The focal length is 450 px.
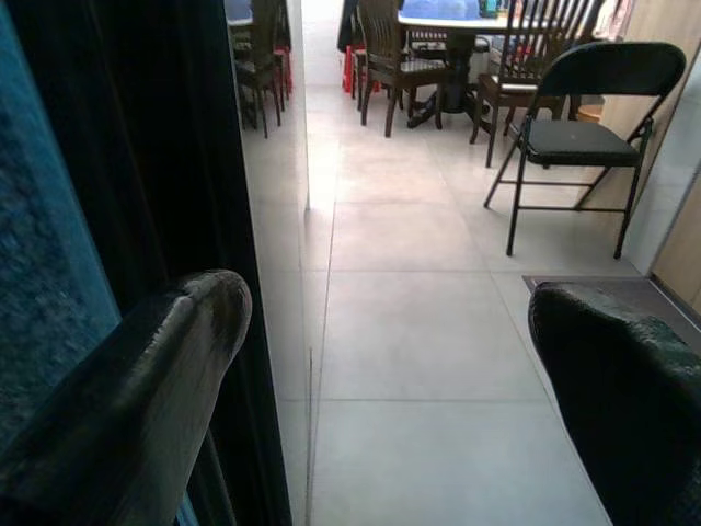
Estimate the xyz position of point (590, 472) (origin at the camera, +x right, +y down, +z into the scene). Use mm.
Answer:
(43, 39, 81)

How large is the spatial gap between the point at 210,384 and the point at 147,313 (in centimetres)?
2.0

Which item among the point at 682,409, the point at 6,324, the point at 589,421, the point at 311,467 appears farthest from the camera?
the point at 311,467

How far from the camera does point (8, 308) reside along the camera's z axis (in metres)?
0.218

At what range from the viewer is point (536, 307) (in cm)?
10.1

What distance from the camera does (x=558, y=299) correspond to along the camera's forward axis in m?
0.090

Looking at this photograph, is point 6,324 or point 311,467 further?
point 311,467

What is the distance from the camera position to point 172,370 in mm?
65

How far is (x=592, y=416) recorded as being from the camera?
80 mm

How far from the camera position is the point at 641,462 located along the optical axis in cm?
6.8

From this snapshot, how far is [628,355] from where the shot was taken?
69mm

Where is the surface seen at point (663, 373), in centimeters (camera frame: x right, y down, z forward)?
(4.4, 1.6, 6.3)

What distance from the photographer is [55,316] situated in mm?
231

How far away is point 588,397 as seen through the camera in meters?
0.080

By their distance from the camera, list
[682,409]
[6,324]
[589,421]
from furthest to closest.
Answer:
[6,324]
[589,421]
[682,409]

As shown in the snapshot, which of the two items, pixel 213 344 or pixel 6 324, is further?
pixel 6 324

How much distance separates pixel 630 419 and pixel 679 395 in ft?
0.037

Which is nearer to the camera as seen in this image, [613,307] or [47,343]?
[613,307]

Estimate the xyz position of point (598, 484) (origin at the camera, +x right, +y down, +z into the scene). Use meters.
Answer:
(0.043, 0.040, 0.078)

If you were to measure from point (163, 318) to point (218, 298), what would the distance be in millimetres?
17

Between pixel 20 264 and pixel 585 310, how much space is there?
0.239 m

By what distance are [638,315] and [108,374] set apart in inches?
3.24
